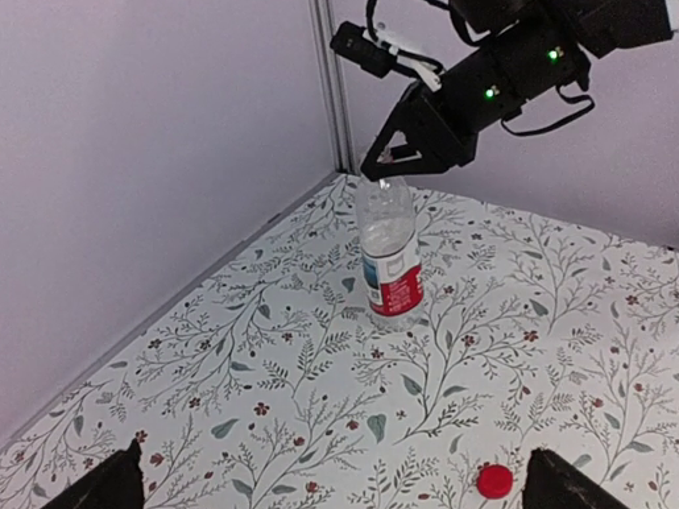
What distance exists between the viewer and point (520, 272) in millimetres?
576

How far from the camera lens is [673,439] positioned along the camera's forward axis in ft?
1.110

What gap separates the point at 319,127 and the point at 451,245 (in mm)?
372

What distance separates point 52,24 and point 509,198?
2.452ft

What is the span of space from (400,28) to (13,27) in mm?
588

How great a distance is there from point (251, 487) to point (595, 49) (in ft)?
1.508

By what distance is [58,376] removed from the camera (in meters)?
0.504

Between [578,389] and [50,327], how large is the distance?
24.50 inches

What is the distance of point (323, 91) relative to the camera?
833 millimetres

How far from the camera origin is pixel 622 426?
1.204ft

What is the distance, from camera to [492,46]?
288 millimetres

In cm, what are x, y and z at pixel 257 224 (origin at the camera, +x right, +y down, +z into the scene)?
(-14.2, -5.1, 77.1)

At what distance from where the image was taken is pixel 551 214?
726 mm

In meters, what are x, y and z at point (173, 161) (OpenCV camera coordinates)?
(-0.233, -0.131, 0.595)

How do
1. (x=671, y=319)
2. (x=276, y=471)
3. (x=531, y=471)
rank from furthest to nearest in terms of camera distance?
(x=671, y=319)
(x=276, y=471)
(x=531, y=471)

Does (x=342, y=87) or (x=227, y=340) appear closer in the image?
(x=227, y=340)

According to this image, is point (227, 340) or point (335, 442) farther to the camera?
point (227, 340)

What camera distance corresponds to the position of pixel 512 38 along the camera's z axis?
27.7cm

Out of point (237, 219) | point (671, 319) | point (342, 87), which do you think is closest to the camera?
point (671, 319)

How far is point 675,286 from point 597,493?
59.8cm

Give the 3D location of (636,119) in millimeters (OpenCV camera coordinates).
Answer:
(446, -202, 555)

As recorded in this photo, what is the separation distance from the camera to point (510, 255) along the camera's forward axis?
1.999 feet

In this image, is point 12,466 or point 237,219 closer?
point 12,466
